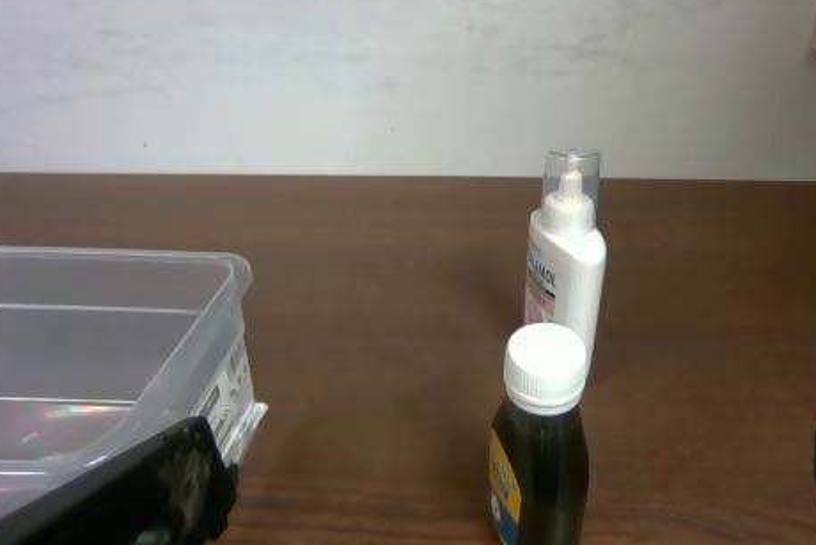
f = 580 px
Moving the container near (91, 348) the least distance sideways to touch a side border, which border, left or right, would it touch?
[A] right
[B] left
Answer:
B
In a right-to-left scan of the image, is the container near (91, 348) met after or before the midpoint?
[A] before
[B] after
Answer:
B
